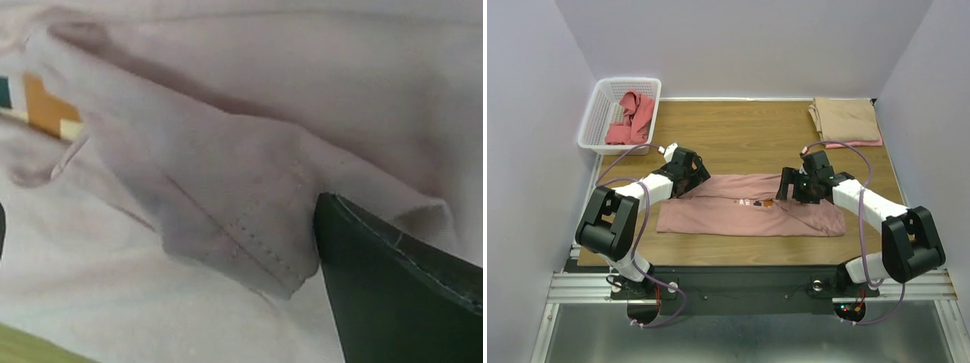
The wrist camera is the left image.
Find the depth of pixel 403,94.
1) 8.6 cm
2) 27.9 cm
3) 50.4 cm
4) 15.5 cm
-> 4
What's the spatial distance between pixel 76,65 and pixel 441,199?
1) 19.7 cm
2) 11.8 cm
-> 2
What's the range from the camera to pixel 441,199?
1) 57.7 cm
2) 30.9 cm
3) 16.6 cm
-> 3
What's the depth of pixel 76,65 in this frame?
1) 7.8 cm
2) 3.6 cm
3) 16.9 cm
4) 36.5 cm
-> 3
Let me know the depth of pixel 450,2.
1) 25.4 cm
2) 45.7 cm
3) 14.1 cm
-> 3
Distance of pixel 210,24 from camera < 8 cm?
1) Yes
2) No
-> 2
